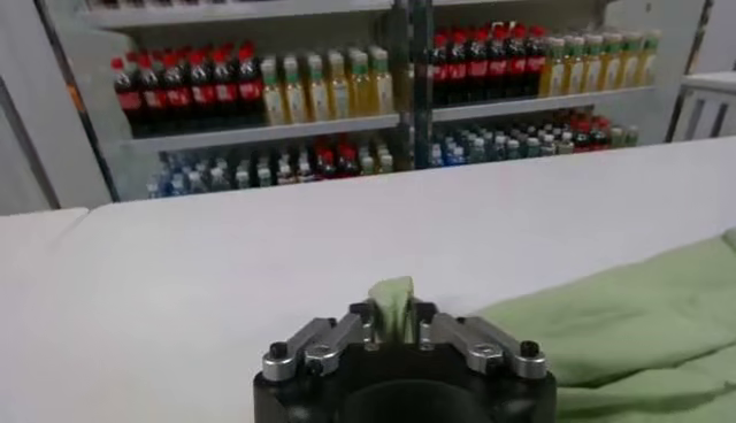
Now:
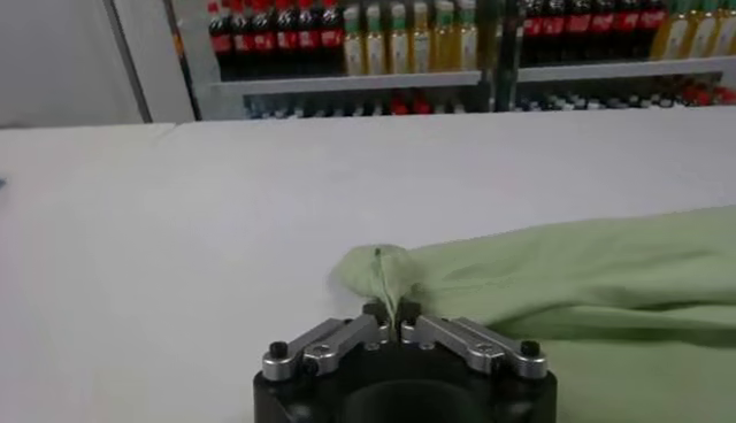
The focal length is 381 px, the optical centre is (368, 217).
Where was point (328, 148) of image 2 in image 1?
[268, 229]
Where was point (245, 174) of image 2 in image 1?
[184, 270]
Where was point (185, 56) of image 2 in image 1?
[87, 114]
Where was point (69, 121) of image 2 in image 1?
out of view
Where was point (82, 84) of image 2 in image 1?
out of view
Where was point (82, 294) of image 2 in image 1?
out of view
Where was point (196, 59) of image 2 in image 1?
[101, 117]
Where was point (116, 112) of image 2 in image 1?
[1, 173]
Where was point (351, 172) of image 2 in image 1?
[296, 257]
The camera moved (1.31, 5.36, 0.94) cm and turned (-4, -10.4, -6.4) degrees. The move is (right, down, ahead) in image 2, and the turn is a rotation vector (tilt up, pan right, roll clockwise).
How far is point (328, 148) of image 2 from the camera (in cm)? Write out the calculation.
Same point in image 1: (268, 229)
Lens distortion: small
With the camera's turn undone = (268, 229) rotated by (4, 10.4, 6.4) degrees = (340, 195)
Disparity in y = 195 - 148 = 47 px
Pixels from centre = 195 - 217 = -22 px
Depth = (focal length × move down - pixels from centre × move ahead) / disparity = (381 × 5.36 - (-22) × 0.94) / 47 = (2042.16 - (-20.68)) / 47 = 2062.84 / 47 = 43.9 cm
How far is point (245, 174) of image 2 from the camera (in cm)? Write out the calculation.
Same point in image 1: (184, 270)
Lens distortion: small
With the camera's turn undone = (184, 270) rotated by (4, 10.4, 6.4) degrees = (261, 225)
Disparity in y = 225 - 174 = 51 px
Pixels from centre = 225 - 217 = 8 px
Depth = (focal length × move down - pixels from centre × move ahead) / disparity = (381 × 5.36 - 8 × 0.94) / 51 = (2042.16 - 7.52) / 51 = 2034.64 / 51 = 39.9 cm
